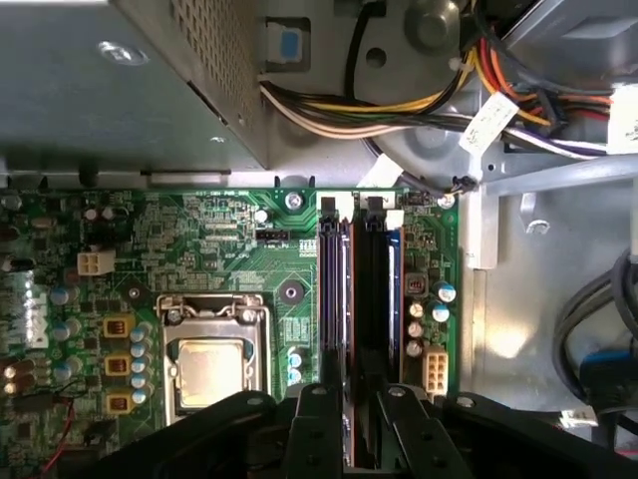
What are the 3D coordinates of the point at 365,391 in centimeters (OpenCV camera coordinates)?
(1.6, 5.0, 13.4)

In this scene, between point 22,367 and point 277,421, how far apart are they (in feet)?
0.502

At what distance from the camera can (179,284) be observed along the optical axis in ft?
0.613

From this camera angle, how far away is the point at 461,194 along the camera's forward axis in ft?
0.618

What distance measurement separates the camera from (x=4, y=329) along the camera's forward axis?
7.35 inches

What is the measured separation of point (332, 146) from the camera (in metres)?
0.194

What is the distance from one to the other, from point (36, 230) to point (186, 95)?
6.08 inches

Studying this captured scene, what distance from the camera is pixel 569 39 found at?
0.443 ft

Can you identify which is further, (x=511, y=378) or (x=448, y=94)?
(x=511, y=378)

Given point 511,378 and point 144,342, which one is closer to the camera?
point 144,342

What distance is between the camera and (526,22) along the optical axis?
0.421 ft

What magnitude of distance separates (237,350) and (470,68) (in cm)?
16.1

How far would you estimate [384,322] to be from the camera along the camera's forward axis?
169 millimetres

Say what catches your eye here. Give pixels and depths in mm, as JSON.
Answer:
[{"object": "processor socket", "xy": [208, 368], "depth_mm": 185}, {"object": "green motherboard", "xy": [229, 248], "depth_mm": 186}]

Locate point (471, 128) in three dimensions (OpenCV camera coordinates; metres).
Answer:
(0.062, -0.047, 0.160)

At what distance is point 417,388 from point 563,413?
0.331 ft

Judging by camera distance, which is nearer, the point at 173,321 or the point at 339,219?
the point at 339,219

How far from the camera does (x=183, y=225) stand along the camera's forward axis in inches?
7.30
